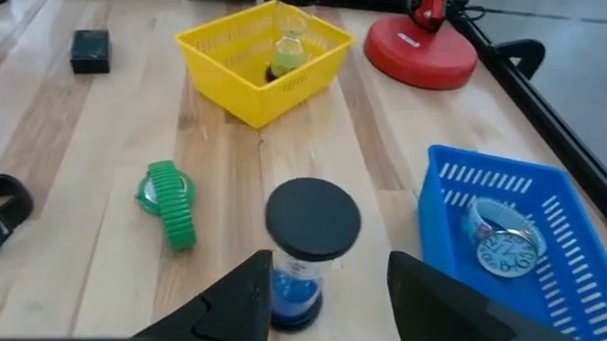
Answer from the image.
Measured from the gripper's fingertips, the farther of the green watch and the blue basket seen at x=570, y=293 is the blue basket.
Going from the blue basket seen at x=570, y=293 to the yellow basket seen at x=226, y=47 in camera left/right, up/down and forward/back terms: 26.4cm left, 22.8cm up and 13.2cm forward.
